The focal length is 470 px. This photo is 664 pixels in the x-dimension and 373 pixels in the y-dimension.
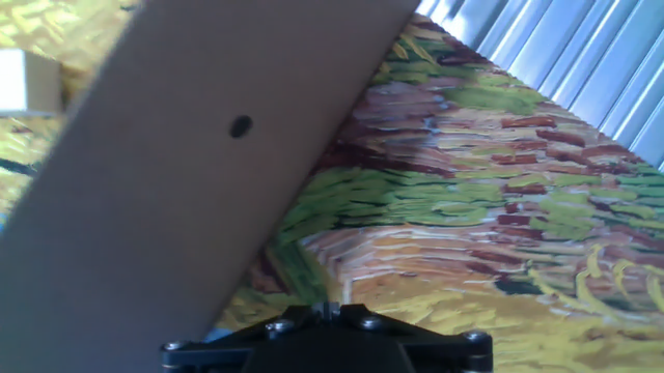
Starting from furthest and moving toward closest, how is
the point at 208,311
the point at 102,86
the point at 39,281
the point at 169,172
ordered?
the point at 208,311, the point at 169,172, the point at 39,281, the point at 102,86

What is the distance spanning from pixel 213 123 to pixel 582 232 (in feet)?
1.32

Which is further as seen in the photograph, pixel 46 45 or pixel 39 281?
pixel 46 45

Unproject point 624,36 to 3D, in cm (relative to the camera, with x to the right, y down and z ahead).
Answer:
(31.0, -15.6, 50.4)

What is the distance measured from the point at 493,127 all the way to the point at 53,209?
0.41m

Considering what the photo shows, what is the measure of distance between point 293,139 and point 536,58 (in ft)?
0.91

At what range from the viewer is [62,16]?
51.5cm

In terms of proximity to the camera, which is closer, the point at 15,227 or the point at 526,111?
the point at 15,227

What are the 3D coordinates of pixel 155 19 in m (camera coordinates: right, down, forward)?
(-0.106, -0.096, 0.278)

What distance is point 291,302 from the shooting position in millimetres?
516

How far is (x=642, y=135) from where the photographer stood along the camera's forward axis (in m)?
0.51

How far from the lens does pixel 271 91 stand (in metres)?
0.39

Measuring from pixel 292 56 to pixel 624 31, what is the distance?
36.8 centimetres

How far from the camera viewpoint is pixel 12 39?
0.52 metres

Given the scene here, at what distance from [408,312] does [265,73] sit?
30.3 centimetres

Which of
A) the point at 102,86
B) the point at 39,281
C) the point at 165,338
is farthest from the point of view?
the point at 165,338

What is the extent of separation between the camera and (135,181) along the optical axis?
0.33m

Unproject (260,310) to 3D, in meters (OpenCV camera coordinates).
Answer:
(-0.081, 0.141, 0.515)

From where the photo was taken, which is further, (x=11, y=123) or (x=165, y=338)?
(x=11, y=123)

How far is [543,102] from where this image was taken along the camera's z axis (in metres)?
0.51

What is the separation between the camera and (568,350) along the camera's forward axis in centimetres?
51.3

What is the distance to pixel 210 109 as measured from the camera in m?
0.35

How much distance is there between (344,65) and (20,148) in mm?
372
